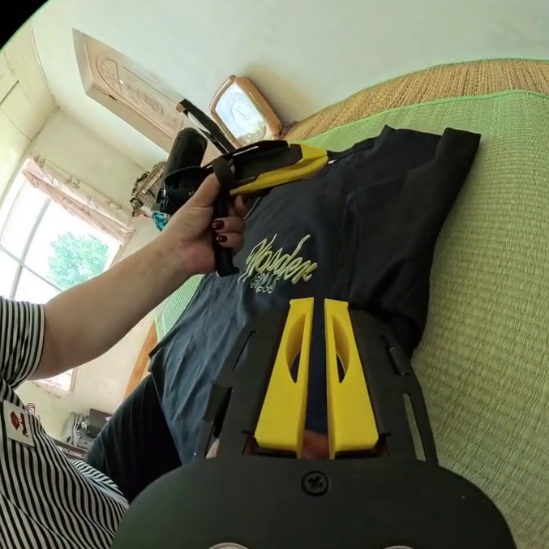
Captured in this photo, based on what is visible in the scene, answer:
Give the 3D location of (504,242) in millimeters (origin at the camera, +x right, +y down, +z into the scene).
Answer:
(161, -31, 108)

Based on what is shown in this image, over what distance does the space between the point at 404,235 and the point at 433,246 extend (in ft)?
0.097

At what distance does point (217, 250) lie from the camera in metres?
0.240

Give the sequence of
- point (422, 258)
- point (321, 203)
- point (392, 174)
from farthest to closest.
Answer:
1. point (321, 203)
2. point (392, 174)
3. point (422, 258)

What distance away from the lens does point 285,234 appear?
35.6 cm

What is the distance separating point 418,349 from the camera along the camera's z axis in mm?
127

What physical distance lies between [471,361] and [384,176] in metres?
0.234

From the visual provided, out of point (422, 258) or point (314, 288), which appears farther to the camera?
point (314, 288)

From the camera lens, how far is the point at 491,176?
13.8cm

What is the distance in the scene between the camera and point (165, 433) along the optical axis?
0.352 m

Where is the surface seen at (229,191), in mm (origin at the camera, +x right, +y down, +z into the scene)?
(-46, -81, 218)

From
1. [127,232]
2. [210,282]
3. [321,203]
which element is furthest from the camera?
[127,232]

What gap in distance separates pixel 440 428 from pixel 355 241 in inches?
7.39

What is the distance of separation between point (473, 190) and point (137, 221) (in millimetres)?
3144

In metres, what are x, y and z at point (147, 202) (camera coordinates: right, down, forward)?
(-1.204, -0.700, 1.977)

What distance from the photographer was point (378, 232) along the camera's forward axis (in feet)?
0.681

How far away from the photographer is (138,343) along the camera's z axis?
280.9 cm

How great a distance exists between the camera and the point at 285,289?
0.274 metres

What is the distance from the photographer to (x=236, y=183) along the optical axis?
0.692 ft

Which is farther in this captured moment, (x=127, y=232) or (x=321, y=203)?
(x=127, y=232)

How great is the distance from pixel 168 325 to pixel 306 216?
0.501 m

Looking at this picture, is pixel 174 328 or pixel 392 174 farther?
pixel 174 328

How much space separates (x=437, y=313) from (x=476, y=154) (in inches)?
7.37
